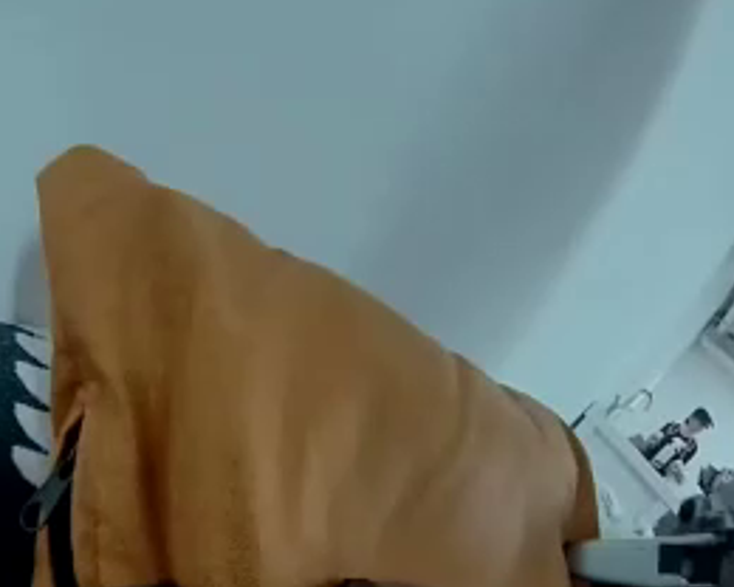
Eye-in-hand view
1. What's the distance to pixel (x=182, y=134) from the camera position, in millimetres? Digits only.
155
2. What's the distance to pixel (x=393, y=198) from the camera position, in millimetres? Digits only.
258
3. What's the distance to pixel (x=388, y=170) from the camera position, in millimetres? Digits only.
242
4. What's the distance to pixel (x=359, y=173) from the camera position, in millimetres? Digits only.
229
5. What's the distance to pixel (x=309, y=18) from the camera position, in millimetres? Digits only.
163
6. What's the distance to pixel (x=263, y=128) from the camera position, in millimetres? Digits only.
178
